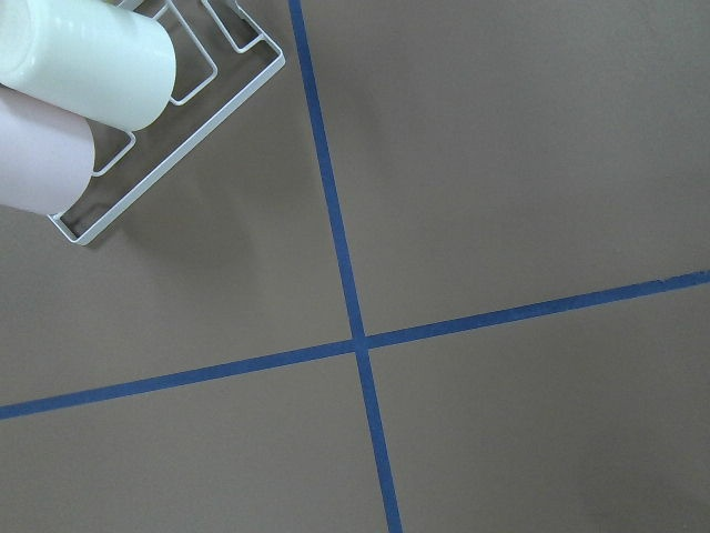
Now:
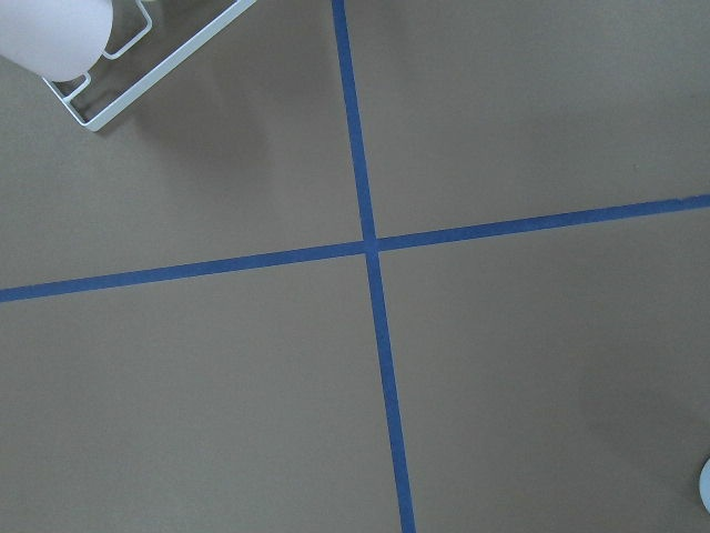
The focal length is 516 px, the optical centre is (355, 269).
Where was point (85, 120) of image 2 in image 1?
[76, 235]
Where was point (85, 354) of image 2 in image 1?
[84, 468]
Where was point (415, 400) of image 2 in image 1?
[414, 498]
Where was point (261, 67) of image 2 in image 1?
[243, 173]
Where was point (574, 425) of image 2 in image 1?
[575, 516]
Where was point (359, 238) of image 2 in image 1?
[349, 336]
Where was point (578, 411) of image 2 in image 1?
[578, 501]
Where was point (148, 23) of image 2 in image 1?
[131, 139]
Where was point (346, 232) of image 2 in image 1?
[335, 331]
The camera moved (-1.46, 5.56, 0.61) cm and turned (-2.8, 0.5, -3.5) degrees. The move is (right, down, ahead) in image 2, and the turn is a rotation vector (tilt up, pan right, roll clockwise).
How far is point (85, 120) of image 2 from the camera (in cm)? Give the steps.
In image 1: (76, 235)
Lens distortion: small
Corrected for the turn = (76, 235) rotated by (2.8, -0.5, 3.5) degrees = (72, 192)
Disparity in y = 192 − 120 = 72 px
Pixels from centre = 192 − 269 = -77 px
Depth = (focal length × move down − pixels from centre × move ahead) / disparity = (516 × 5.56 − (-77) × 0.61) / 72 = (2868.96 − (-46.97)) / 72 = 2915.93 / 72 = 40.5 cm
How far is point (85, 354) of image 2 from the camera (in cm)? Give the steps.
In image 1: (84, 468)
Lens distortion: small
Corrected for the turn = (84, 468) rotated by (2.8, -0.5, 3.5) degrees = (72, 424)
Disparity in y = 424 − 354 = 70 px
Pixels from centre = 424 − 269 = 155 px
Depth = (focal length × move down − pixels from centre × move ahead) / disparity = (516 × 5.56 − 155 × 0.61) / 70 = (2868.96 − 94.55) / 70 = 2774.41 / 70 = 39.6 cm
